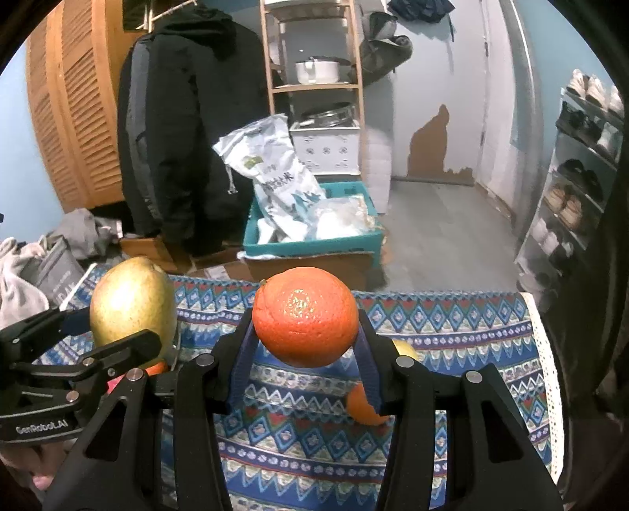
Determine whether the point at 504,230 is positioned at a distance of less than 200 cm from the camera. Yes.
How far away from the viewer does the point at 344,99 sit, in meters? ~0.892 m.
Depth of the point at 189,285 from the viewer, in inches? ~18.6 in.
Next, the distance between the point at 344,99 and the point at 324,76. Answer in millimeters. ~287 mm.
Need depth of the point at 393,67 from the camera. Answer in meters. ~0.607 m.
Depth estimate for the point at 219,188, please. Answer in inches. ~27.9 in.
